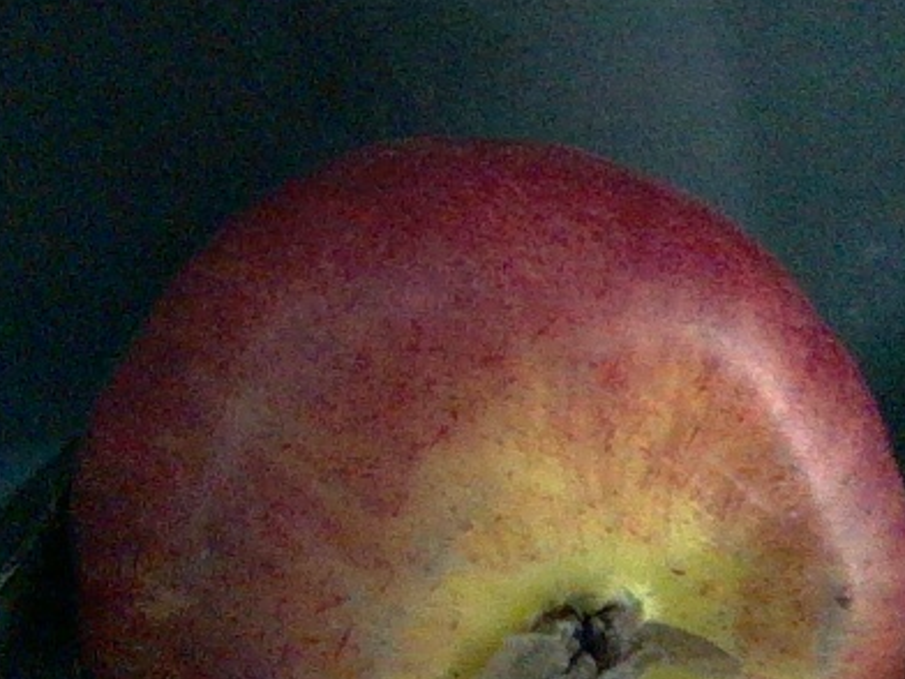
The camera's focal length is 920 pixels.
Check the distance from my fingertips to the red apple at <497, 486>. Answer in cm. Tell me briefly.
3.9 centimetres in a straight line.
